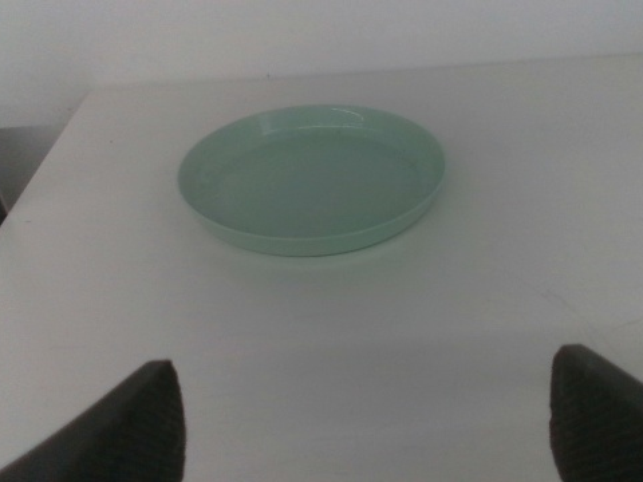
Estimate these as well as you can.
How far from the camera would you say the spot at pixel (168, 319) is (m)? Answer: 0.333 meters
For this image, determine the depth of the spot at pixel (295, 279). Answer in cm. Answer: 35.5 centimeters
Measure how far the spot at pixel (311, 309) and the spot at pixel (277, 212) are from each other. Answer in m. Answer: 0.101 meters
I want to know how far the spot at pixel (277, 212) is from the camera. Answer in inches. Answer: 16.2 inches
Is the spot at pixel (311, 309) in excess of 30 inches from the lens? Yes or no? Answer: No
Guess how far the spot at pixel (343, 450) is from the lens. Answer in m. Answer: 0.257 meters
